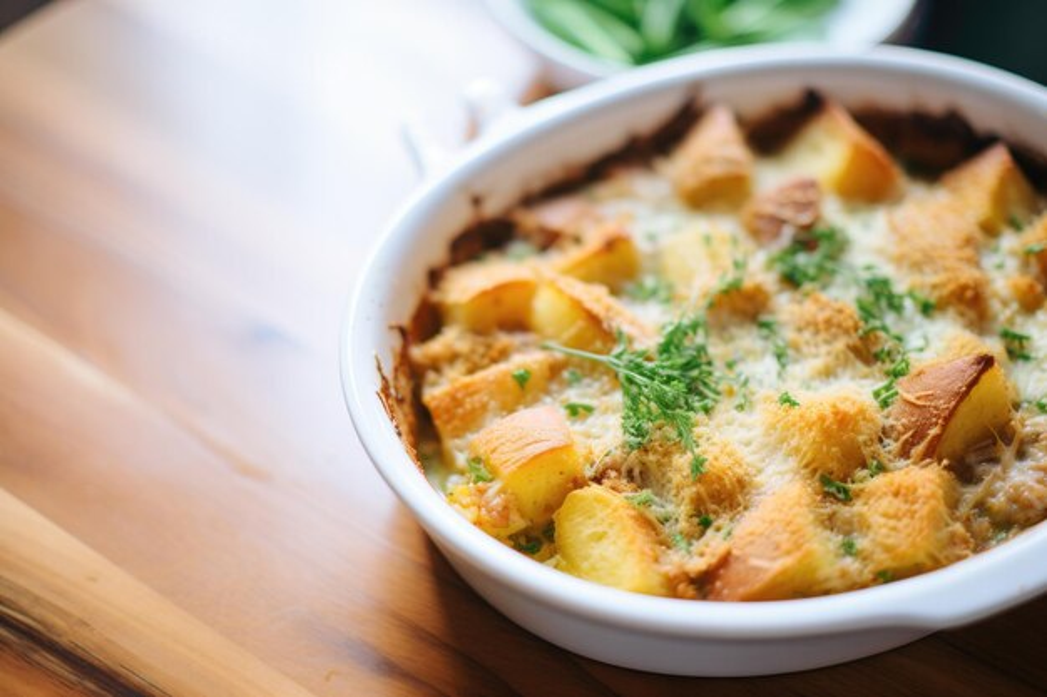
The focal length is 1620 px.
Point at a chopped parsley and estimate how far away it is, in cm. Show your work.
Pixel: (661, 383)
Opposite edges: (546, 343), (716, 401)
Span in pixels = sqrt((716 - 546)^2 + (401 - 343)^2) = 180 px
Real span: about 5.2 cm
Depth = focal length * real span / span in pixels = 1620 * 5.2 / 180 = 46.8 cm
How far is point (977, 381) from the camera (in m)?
0.45
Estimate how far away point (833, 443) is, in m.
0.45
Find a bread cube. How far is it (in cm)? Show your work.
Pixel: (489, 393)
Opposite edges: (434, 418), (562, 360)
Span in pixels = sqrt((562 - 434)^2 + (418 - 360)^2) = 141 px
Real span: about 4.2 cm
Depth = focal length * real span / span in pixels = 1620 * 4.2 / 141 = 48.3 cm
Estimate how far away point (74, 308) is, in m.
0.55
